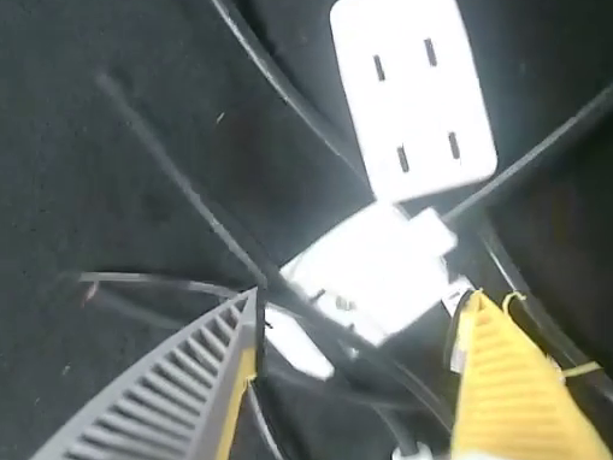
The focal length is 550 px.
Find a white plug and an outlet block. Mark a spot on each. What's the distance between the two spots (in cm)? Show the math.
White plug: pixel (367, 263), depth ~ 13.8 cm
Outlet block: pixel (416, 76), depth ~ 13.9 cm
Offset in the image plane ~ 4.9 cm
Depth offset = 13.9 - 13.8 = 0.1 cm
Distance = sqrt(offset in the image plane**2 + depth offset**2) = sqrt(4.9**2 + 0.1**2) = 4.9 cm
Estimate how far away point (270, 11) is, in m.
0.14
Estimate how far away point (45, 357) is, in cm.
17.9
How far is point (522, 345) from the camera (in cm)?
10.5
